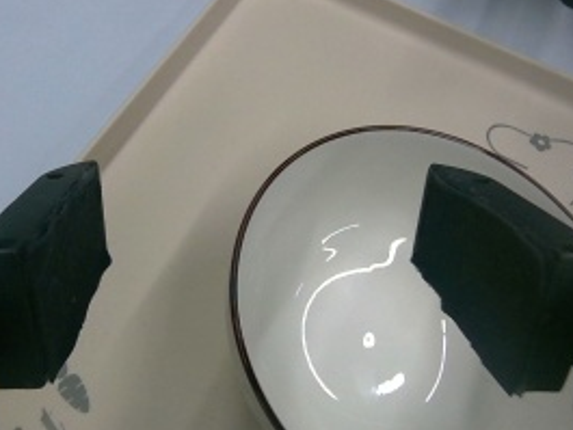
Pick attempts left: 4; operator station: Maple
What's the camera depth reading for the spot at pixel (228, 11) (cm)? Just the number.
25.6
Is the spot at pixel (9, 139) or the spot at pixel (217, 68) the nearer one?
spot at pixel (9, 139)
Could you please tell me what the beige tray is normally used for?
It is normally used for carrying or holding dishes, food and other items.
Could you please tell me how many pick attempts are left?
4 pick attempts
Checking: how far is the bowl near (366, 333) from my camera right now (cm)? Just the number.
18.2
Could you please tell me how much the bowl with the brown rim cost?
Sorry, I can't tell its price from the photo.
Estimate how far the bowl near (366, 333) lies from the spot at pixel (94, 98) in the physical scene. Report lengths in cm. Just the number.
16.3
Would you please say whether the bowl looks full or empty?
It looks empty.
